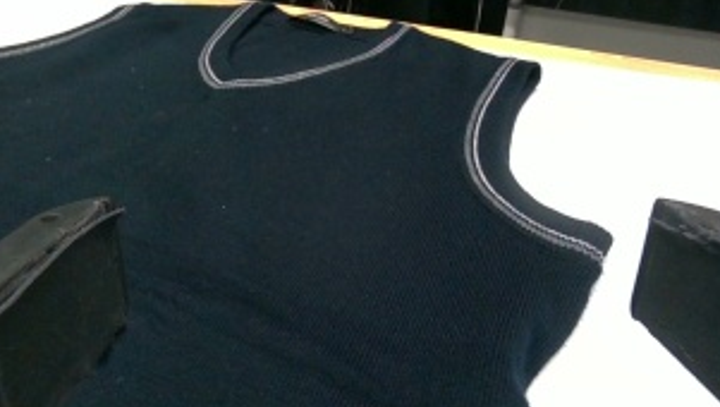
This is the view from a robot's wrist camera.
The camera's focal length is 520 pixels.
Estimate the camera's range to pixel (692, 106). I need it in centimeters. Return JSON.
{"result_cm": 35.8}
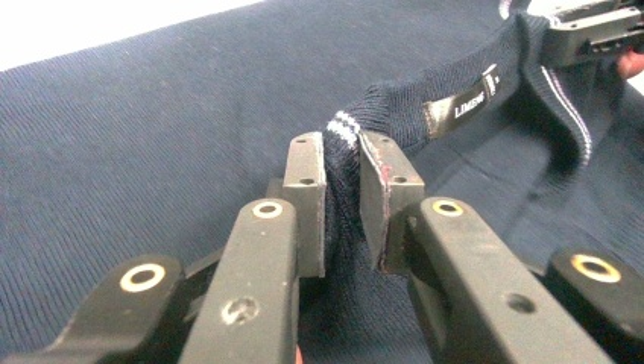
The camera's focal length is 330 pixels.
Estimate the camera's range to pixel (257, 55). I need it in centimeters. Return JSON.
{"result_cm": 20.2}
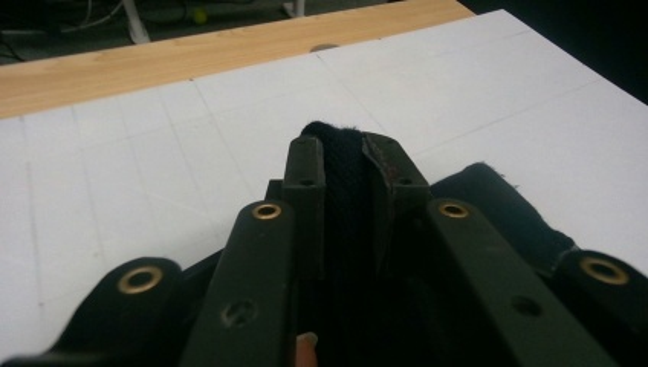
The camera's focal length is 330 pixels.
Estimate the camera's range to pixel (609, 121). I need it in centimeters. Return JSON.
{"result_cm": 32.4}
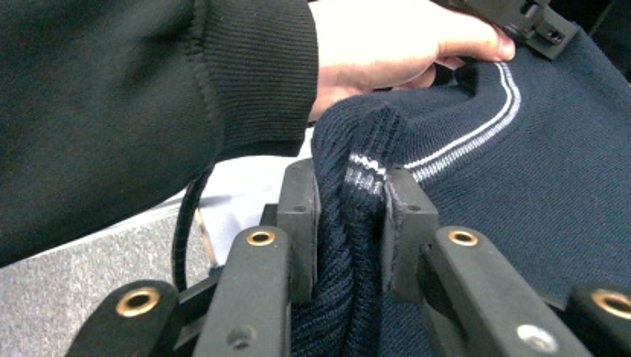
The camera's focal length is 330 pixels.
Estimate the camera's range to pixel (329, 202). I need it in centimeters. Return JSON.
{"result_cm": 9.6}
